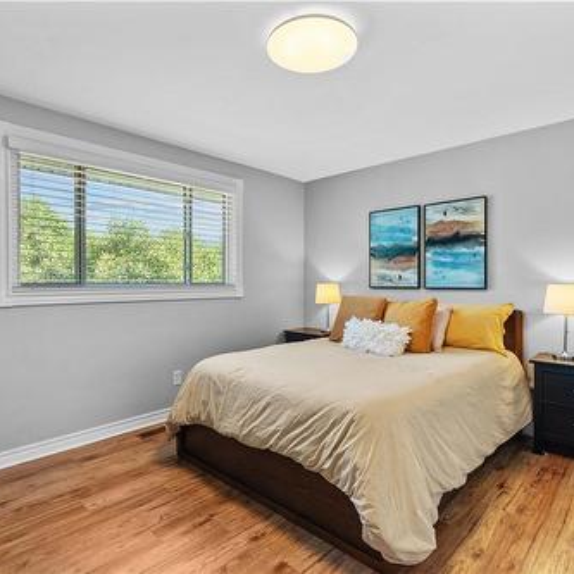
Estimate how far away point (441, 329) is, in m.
3.217
